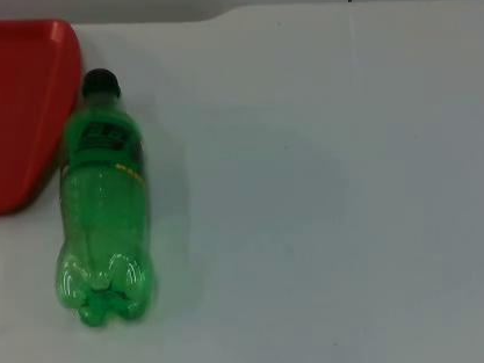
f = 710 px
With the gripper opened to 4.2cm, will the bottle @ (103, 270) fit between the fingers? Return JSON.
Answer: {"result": false}
